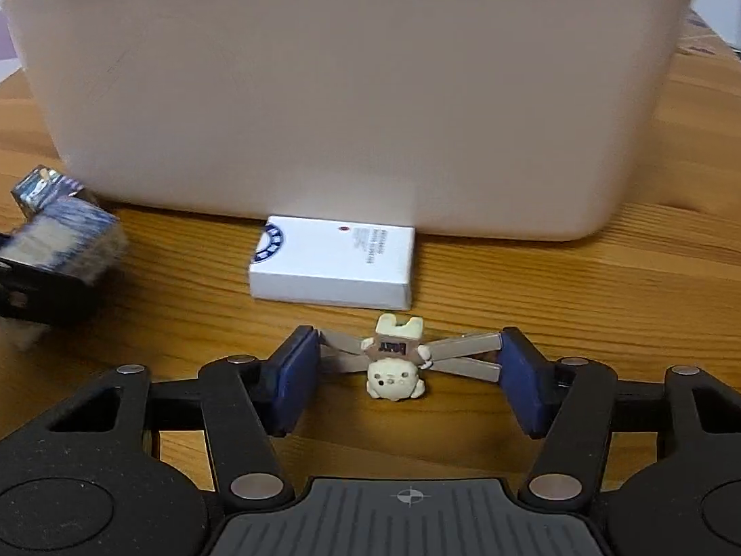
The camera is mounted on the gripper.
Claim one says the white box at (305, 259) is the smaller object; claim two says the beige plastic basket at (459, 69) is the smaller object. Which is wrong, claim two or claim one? claim two
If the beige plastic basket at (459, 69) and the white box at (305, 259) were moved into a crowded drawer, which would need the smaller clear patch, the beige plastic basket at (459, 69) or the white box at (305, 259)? the white box
